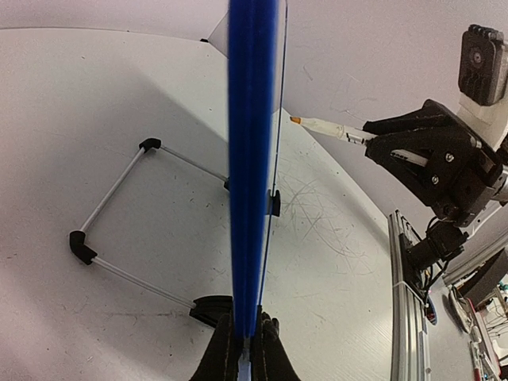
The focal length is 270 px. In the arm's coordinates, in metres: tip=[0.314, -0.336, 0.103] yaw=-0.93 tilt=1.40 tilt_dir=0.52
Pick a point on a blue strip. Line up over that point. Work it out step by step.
Blue strip: pixel (252, 17)
Spot straight below the gripper: (157, 364)
Offset right in the image ~ -0.056 m, ignoring height (the point only appears right of the landing spot because of the viewpoint)
Offset up in the image ~ -0.007 m, ignoring height (the point only appears above the landing spot because of the viewpoint)
Image right, in the arm's axes = (cos(yaw), sin(yaw)) = (cos(-0.93), sin(-0.93)) = (0.598, -0.802)
Image up, in the arm's axes = (-sin(yaw), cos(yaw)) = (0.802, 0.598)
Move = offset right * image right + offset up * image up = -0.056 * (0.598, -0.802) + (-0.007) * (0.802, 0.598) = (-0.039, 0.041) m
Goal = tip + move = (0.314, -0.336) + (-0.039, 0.041) = (0.275, -0.295) m
Distance to move = sqrt((-0.039)**2 + 0.041**2) = 0.057 m
Already lined up (within 0.02 m)? 0.057 >= 0.02, so no
